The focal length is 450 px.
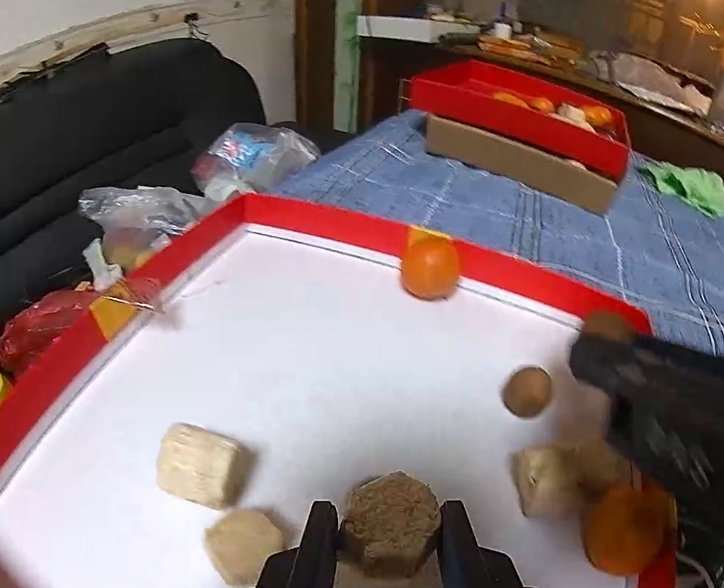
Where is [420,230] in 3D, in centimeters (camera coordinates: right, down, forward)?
(3.4, -3.8, 26.0)

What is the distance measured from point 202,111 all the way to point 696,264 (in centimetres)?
109.9

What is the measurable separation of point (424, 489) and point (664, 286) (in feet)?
1.00

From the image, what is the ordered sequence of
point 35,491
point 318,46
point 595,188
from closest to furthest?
point 35,491 < point 595,188 < point 318,46

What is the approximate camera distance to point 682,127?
67.8cm

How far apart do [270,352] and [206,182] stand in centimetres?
84.4

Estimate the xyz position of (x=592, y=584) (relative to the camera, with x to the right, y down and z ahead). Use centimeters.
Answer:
(8.6, 10.2, 12.3)

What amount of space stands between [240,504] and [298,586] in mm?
79

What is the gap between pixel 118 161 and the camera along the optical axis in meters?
0.89

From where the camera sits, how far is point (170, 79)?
962 millimetres

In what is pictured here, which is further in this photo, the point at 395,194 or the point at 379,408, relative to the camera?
the point at 395,194

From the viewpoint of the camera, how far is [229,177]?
896mm

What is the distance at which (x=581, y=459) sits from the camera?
0.485 feet

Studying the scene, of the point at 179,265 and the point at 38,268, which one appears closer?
the point at 179,265

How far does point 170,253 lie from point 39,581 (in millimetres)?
175

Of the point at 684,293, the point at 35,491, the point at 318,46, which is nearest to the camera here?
the point at 35,491

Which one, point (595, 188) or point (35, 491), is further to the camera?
point (595, 188)

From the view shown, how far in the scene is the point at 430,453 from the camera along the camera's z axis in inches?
6.61

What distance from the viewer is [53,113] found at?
76.0 centimetres

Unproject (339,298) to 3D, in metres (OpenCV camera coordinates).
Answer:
(-0.012, 0.002, 0.244)

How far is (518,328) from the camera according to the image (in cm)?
23.7

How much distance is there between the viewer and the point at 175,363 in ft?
0.65

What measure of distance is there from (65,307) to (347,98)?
112.8 cm
